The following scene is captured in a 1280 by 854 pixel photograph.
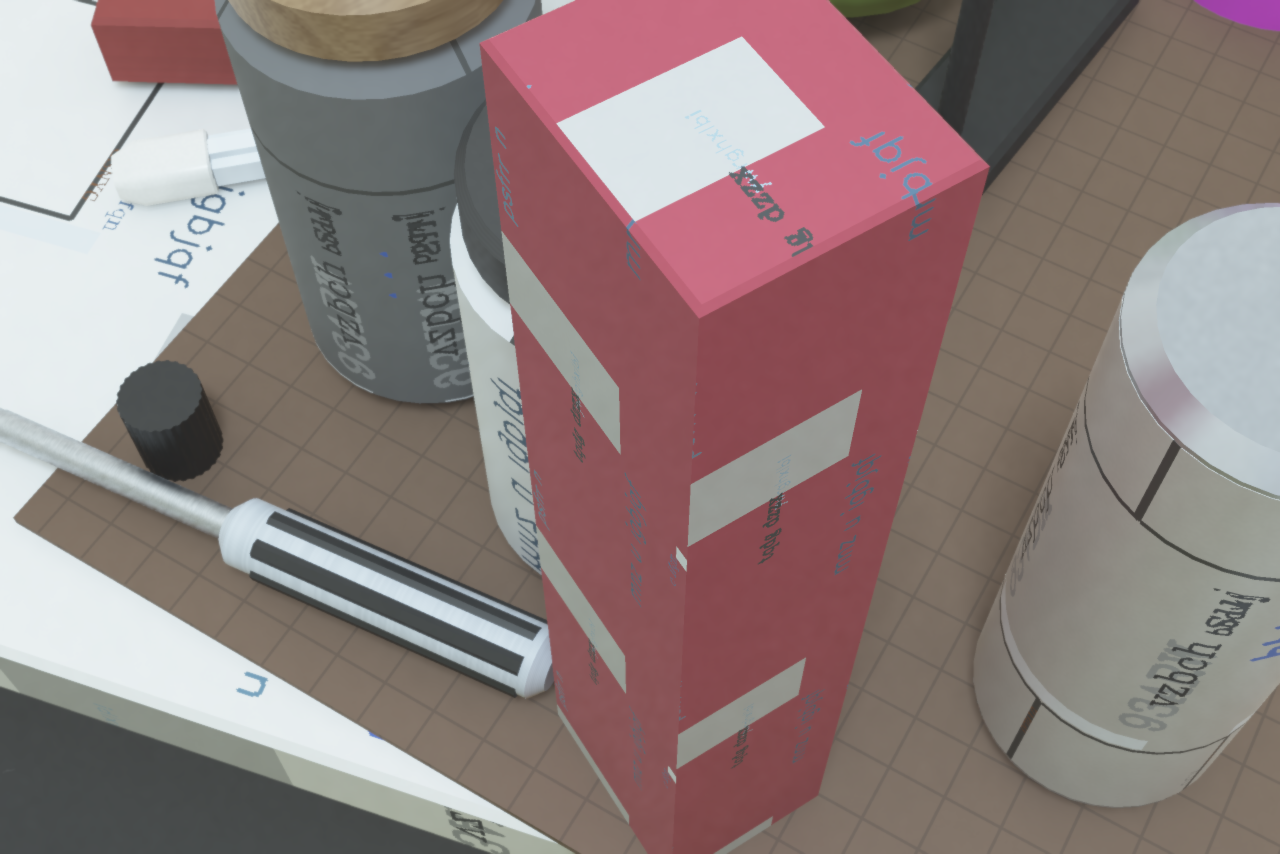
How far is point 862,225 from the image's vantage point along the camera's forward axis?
0.164 metres

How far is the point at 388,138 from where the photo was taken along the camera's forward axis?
0.990 feet

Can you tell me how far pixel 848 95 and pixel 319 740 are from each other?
0.717 feet

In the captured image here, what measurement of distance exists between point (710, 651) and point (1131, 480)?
6.9cm

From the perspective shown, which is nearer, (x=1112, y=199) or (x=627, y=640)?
(x=627, y=640)

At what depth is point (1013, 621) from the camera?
1.010 feet

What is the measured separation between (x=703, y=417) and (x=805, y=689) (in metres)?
0.109

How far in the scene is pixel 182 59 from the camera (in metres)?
0.430

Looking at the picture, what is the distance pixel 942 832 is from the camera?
0.332m

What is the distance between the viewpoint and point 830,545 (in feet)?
0.747

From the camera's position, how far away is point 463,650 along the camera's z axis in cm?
33.8

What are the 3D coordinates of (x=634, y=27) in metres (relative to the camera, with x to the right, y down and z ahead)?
(-0.001, -0.044, 0.179)

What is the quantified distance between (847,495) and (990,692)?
0.130m

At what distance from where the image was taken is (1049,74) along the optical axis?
42.5cm

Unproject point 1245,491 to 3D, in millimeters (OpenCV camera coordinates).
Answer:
(84, 9, 226)

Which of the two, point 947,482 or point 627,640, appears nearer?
point 627,640

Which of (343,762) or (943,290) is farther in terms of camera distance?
(343,762)
